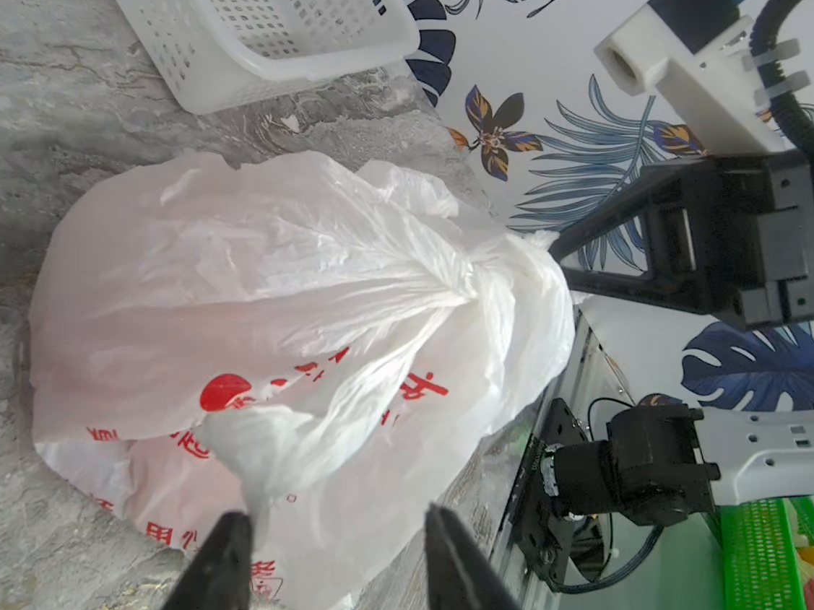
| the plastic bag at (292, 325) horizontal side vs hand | left |
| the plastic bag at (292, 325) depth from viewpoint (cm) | 16 |
